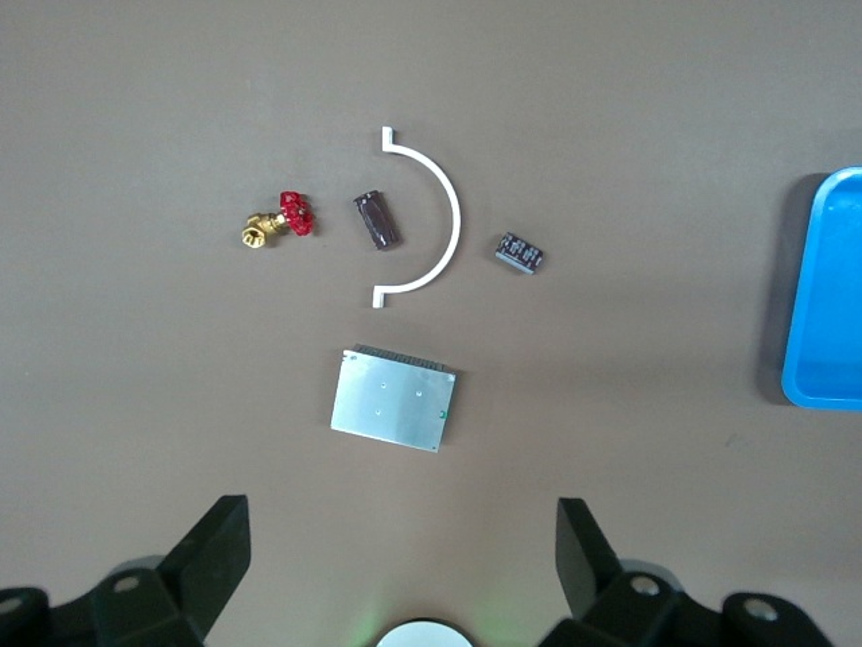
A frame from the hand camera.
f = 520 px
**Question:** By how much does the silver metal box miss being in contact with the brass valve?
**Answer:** approximately 0.148 m

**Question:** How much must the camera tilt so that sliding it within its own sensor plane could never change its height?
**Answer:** approximately 12 degrees

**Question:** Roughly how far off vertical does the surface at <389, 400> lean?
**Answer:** approximately 90 degrees

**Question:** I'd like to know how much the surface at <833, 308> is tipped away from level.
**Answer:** approximately 1 degree

